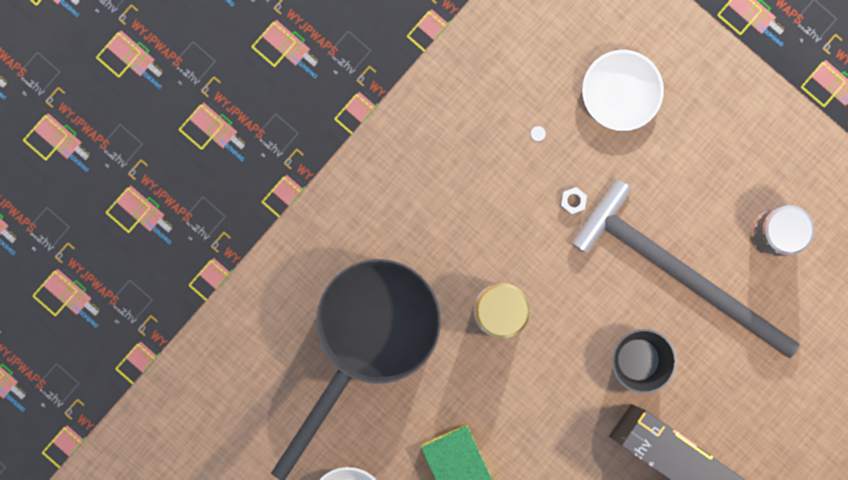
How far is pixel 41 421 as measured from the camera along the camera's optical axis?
3288 mm

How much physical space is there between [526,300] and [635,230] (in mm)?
206

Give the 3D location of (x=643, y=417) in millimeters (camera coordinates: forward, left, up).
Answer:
(2422, -288, -233)

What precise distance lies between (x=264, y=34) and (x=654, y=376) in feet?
3.634

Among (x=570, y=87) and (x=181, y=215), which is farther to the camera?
(x=181, y=215)

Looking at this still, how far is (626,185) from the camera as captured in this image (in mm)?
2581

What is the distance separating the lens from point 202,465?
2.593 m

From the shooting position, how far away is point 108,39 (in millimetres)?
3314

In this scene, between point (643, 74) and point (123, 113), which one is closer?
point (643, 74)

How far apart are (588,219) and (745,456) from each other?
0.400 m

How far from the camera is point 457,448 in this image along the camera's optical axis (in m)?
2.561

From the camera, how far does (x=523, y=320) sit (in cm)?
249.1

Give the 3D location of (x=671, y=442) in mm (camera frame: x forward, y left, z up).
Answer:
(2421, -325, -266)

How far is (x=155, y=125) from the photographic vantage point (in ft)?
10.852

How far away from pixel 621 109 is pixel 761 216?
0.247 meters

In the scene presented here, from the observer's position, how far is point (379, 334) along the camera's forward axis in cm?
259.6

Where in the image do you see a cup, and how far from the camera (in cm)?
(644, 361), 259.4 cm

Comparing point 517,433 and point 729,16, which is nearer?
point 517,433
